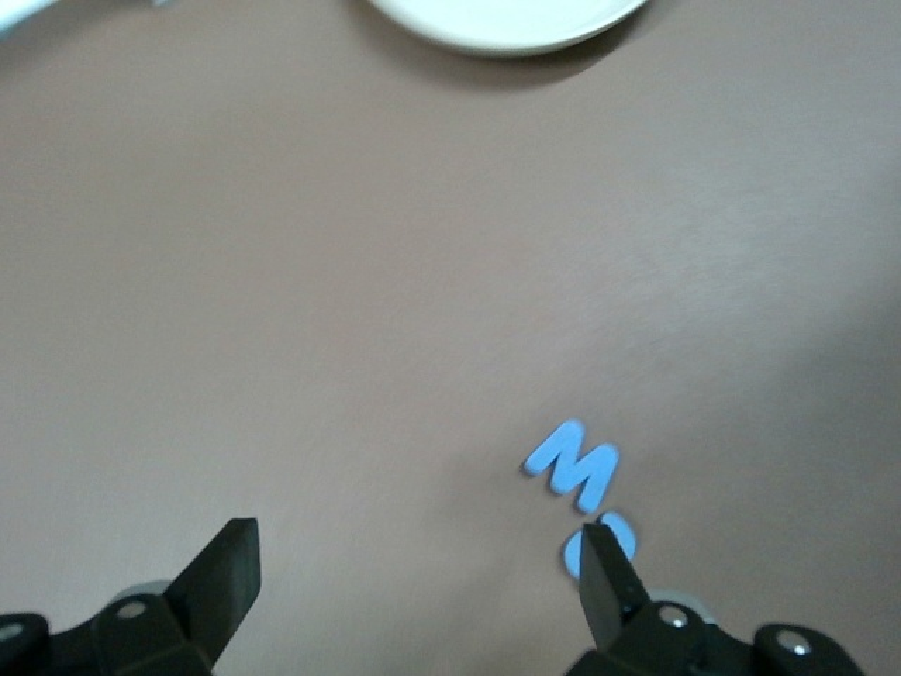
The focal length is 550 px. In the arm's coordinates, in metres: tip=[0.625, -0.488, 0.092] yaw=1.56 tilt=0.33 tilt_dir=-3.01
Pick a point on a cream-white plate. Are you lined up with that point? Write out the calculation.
Cream-white plate: at (476, 27)
Spot straight below the gripper: (444, 522)
Offset right in the image ≈ 0.022 m
Offset up in the image ≈ 0.257 m
Image right, in the arm's axes = (cos(yaw), sin(yaw)) = (cos(1.56), sin(1.56)) = (0.011, 1.000)
Image up, in the arm's axes = (-sin(yaw), cos(yaw)) = (-1.000, 0.011)
Move = offset right × image right + offset up × image up = 0.022 × (0.011, 1.000) + 0.257 × (-1.000, 0.011) = (-0.257, 0.025) m
New position = tip + move = (0.625, -0.488) + (-0.257, 0.025) = (0.368, -0.463) m
Distance to move = √((-0.257)² + 0.025²) = 0.258 m
Lined up (within 0.02 m)? 0.258 ≥ 0.02, so no
